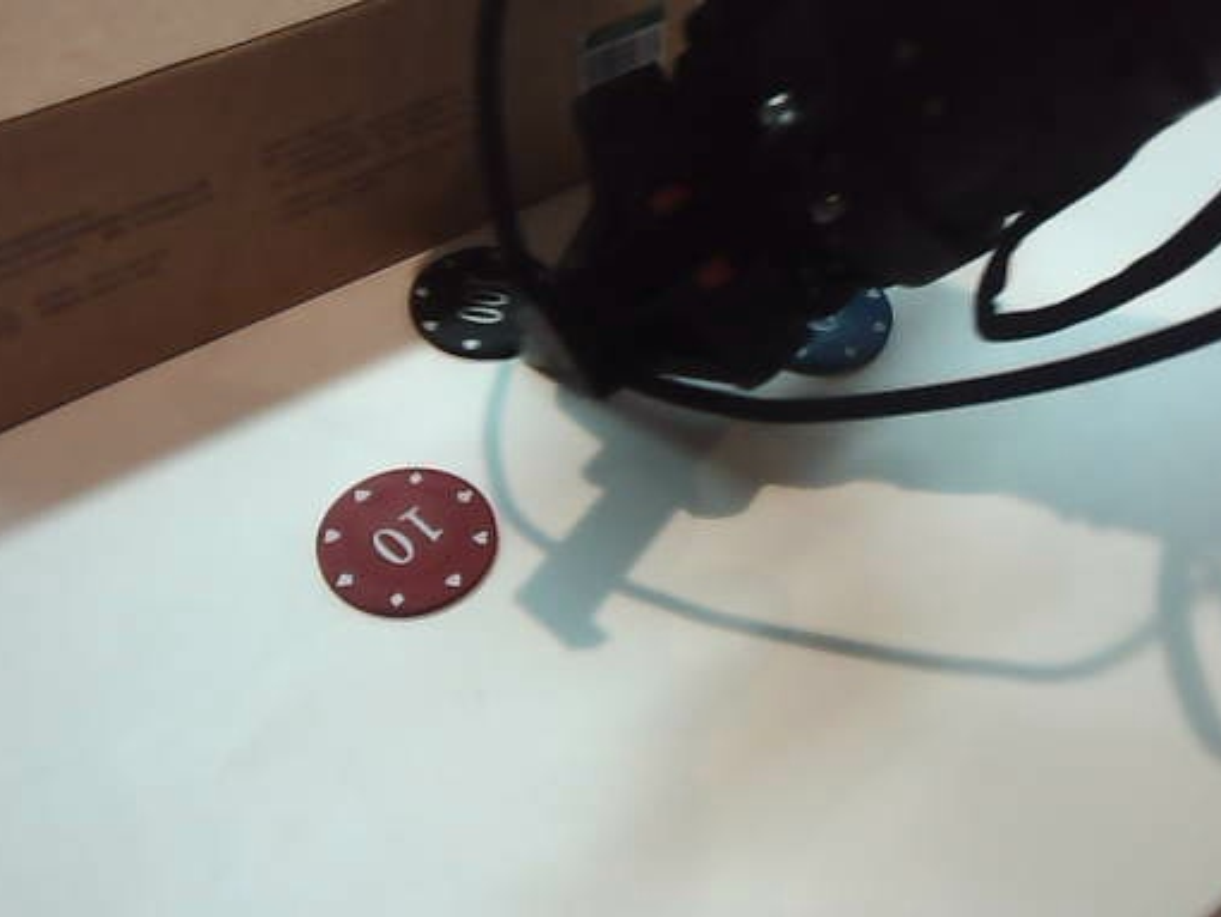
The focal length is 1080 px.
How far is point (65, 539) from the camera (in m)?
0.236
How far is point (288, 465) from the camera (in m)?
0.249
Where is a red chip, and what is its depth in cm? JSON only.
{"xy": [403, 539], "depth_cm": 23.8}
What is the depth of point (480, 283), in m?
0.283
